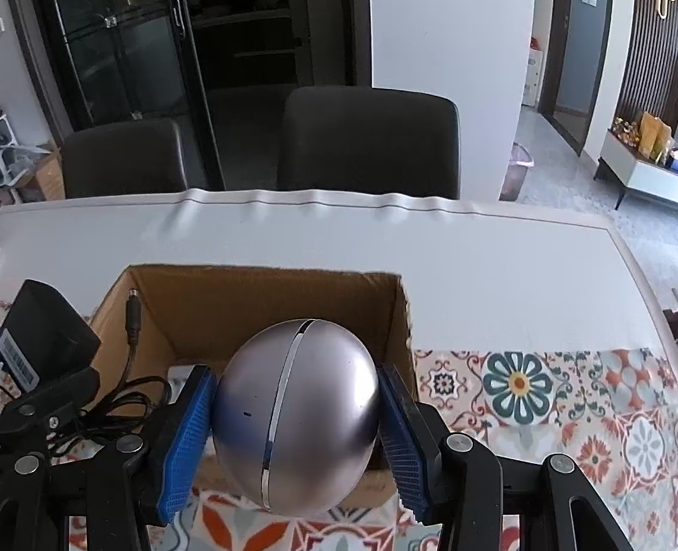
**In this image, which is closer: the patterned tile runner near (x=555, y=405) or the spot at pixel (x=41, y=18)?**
the patterned tile runner near (x=555, y=405)

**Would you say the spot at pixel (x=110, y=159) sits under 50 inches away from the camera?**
yes

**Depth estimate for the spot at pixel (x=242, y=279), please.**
11.0 inches

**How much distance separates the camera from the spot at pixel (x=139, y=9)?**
41.8 inches

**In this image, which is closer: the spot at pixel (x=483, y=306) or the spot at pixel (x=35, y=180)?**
the spot at pixel (x=483, y=306)

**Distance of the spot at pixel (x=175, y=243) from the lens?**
20.9 inches

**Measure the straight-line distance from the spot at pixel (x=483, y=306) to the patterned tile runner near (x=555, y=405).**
6.2 inches

